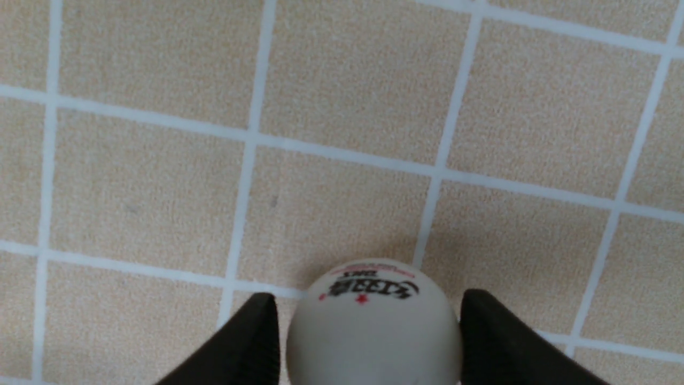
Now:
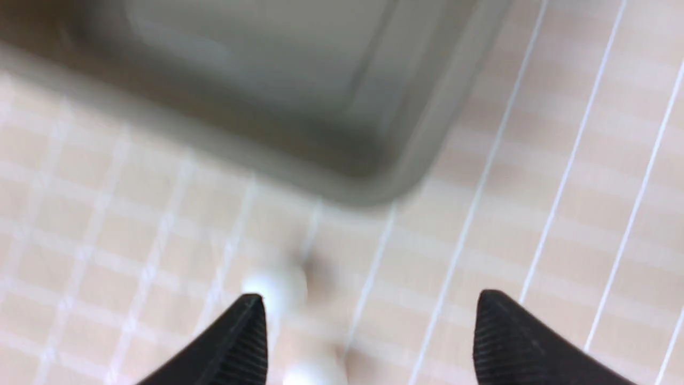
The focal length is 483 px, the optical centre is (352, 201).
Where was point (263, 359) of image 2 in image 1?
on the gripper
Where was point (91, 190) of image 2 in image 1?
out of view
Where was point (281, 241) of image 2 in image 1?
out of view
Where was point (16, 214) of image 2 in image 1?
out of view
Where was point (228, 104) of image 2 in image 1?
out of view
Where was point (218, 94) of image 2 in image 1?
out of view
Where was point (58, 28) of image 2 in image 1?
out of view
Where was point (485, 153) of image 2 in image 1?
out of view
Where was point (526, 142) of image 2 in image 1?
out of view
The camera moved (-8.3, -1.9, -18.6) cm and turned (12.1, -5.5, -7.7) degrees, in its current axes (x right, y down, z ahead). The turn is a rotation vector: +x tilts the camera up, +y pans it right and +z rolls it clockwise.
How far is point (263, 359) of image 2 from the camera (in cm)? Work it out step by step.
In image 1: it moves with the camera, so can't triangulate
Depth by eye ≈ 11.4 cm
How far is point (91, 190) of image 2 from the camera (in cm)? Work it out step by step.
In image 1: out of view, so can't triangulate
Depth by eye ≈ 32.8 cm
